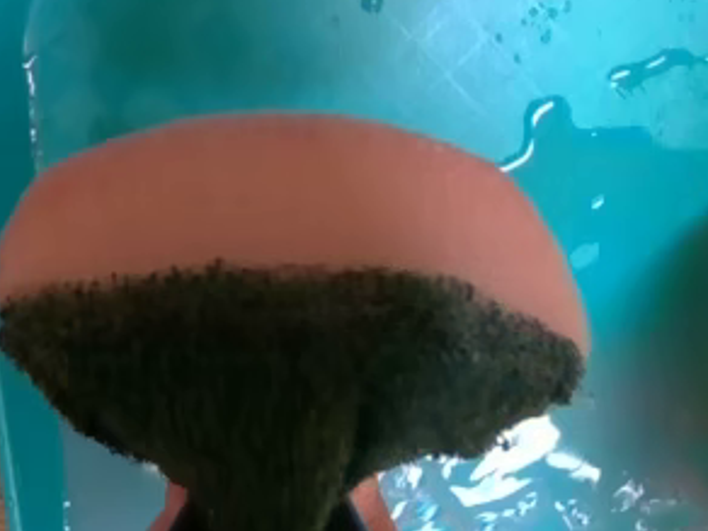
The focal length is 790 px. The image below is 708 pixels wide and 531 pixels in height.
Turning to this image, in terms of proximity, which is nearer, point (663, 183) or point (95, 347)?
point (95, 347)

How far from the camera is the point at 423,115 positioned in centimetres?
19.3

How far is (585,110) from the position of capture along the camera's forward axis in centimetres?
19.5

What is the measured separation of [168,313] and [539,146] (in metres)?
0.146

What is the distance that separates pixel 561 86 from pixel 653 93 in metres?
0.022

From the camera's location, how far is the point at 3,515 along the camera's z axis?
0.232 metres

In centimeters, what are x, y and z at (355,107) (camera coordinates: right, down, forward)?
(0.0, -3.8, 19.1)

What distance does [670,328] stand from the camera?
21.8cm

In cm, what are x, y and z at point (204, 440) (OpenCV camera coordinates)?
(-1.4, 1.6, 7.2)

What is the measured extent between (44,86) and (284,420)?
0.145 meters

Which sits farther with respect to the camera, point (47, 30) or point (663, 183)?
point (663, 183)

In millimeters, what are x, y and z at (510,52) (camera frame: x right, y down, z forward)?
(36, -51, 189)

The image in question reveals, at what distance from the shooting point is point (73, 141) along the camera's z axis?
189 mm

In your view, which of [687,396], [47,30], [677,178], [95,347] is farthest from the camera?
[687,396]

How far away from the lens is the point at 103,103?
0.187 metres

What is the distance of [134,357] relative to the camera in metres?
0.069

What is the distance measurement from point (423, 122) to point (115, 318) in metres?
0.136

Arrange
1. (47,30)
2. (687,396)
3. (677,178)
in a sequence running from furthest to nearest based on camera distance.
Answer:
(687,396), (677,178), (47,30)

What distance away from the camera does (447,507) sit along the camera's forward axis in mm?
236

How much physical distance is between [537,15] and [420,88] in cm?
3.1

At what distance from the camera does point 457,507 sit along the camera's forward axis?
0.773ft

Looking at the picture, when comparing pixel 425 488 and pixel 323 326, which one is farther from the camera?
pixel 425 488

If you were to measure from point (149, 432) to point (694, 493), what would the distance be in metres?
0.208
